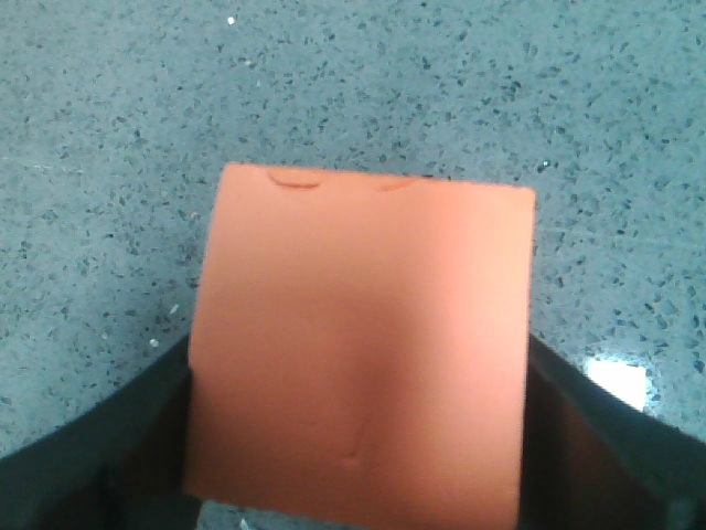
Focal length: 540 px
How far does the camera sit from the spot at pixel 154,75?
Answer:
about 18.8 centimeters
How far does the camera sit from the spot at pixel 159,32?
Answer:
about 19.2 centimeters
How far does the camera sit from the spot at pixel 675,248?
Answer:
about 14.5 centimeters
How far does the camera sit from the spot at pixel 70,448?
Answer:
about 7.1 centimeters
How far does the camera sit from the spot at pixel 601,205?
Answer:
about 15.1 centimeters
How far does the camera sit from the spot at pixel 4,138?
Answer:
about 19.3 centimeters
